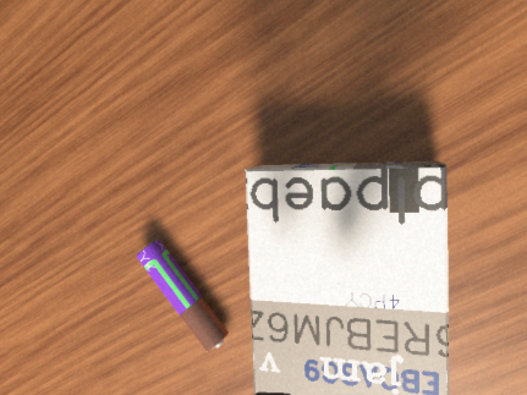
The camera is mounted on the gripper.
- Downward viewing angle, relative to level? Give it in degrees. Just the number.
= 73
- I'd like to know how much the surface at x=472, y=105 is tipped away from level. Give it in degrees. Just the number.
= 0
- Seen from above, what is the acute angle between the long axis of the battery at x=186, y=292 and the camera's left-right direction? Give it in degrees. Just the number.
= 50
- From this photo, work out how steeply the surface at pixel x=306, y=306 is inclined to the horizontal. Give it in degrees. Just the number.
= 0
